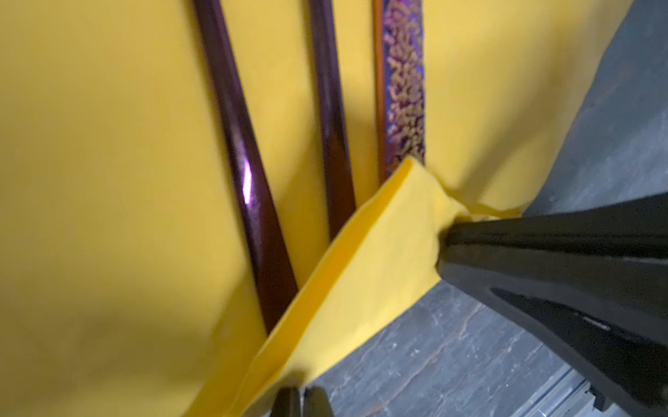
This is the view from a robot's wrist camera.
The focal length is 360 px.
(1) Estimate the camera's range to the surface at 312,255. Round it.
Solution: That's 9 cm.
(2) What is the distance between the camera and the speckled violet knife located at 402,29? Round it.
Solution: The depth is 8 cm.
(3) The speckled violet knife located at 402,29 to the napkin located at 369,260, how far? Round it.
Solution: Close to 5 cm.
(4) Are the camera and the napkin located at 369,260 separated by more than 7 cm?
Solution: Yes.
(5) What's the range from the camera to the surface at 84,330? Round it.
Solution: Roughly 7 cm.
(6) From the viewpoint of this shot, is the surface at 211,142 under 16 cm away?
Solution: Yes.
